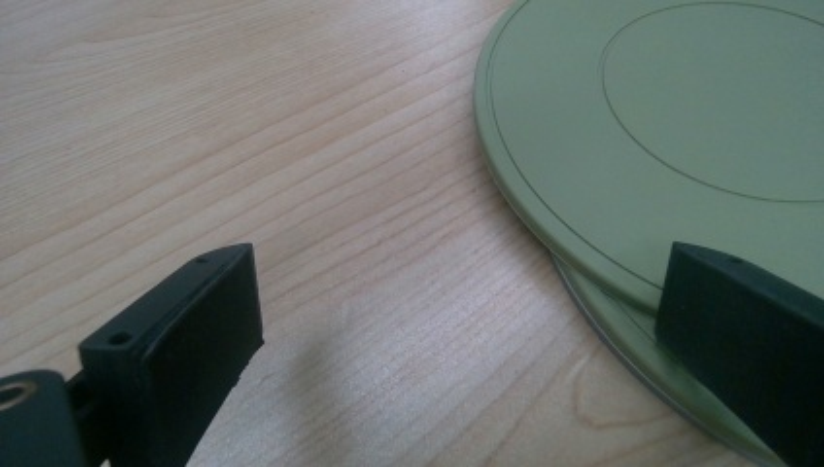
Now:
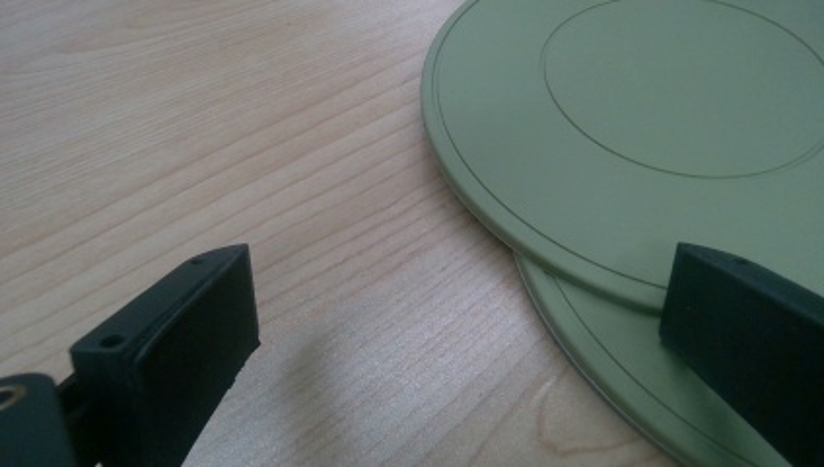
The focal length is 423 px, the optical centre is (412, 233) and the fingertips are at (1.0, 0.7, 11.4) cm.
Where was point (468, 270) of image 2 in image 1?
[501, 252]
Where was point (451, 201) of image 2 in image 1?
[483, 185]
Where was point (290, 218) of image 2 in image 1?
[323, 203]
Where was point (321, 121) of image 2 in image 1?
[350, 108]
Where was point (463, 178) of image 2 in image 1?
[501, 160]
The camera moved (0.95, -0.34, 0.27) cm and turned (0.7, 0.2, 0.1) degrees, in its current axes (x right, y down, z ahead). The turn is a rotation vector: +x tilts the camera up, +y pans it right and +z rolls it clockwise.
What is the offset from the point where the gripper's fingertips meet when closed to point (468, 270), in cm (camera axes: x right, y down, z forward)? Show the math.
Match in image 1: (501, 252)
Lens distortion: small
Corrected for the turn = (501, 252) rotated by (-0.7, -0.2, -0.1) degrees = (500, 257)
Shift in x = 500 − 468 = 32 px
Pixels from centre = 500 − 412 = 88 px
Depth = (focal length × move right − pixels from centre × move ahead) / shift = (423 × 0.95 − 88 × 0.27) / 32 = (401.85 − 23.76) / 32 = 378.09 / 32 = 11.8 cm
Right of the camera = (x − centre x) × depth / focal length = (468 − 412) × 11.8 / 423 = 1.6 cm
Down from the camera = (y − centre y) × depth / focal length = (270 − 233) × 11.8 / 423 = 1.0 cm
Offset = (right, down, depth) − fingertips = (1.6, 1.0, 11.8) − (1.0, 0.7, 11.4) = (0.6, 0.3, 0.4) cm
Is that point where the fingertips would close? yes
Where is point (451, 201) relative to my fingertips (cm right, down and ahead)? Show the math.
Match in image 1: (483, 185)
Lens distortion: small
Corrected for the turn = (483, 185) rotated by (-0.7, -0.2, -0.1) degrees = (481, 190)
Shift in x = 481 − 451 = 30 px
Pixels from centre = 481 − 412 = 69 px
Depth = (focal length × move right − pixels from centre × move ahead) / shift = (423 × 0.95 − 69 × 0.27) / 30 = (401.85 − 18.63) / 30 = 383.22 / 30 = 12.8 cm
Right of the camera = (x − centre x) × depth / focal length = (451 − 412) × 12.8 / 423 = 1.2 cm
Down from the camera = (y − centre y) × depth / focal length = (201 − 233) × 12.8 / 423 = -1.0 cm
Offset = (right, down, depth) − fingertips = (1.2, -1.0, 12.8) − (1.0, 0.7, 11.4) = (0.2, -1.7, 1.4) cm
Is that point where the fingertips would close? no
